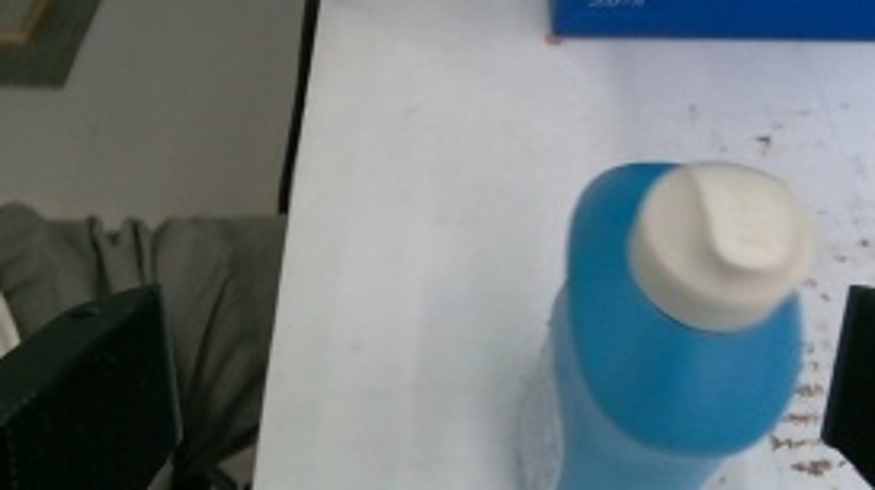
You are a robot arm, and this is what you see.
open gripper how much for the white cap? A rough figure will do. -> 3 centimetres
